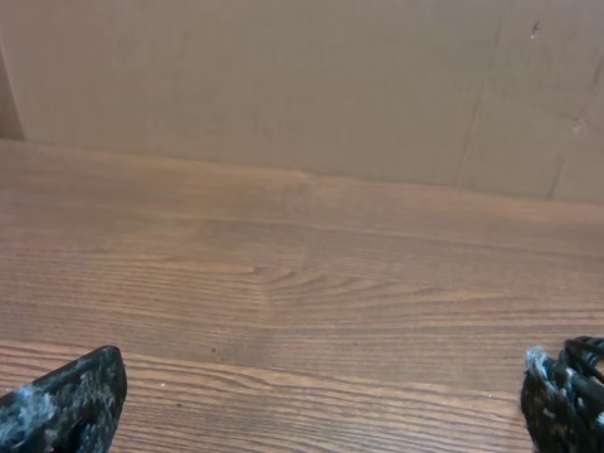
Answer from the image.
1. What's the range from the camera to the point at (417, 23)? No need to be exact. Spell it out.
Five hundred three millimetres.
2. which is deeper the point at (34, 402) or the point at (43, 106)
The point at (43, 106).
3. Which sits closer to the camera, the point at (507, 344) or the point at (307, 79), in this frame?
The point at (507, 344).
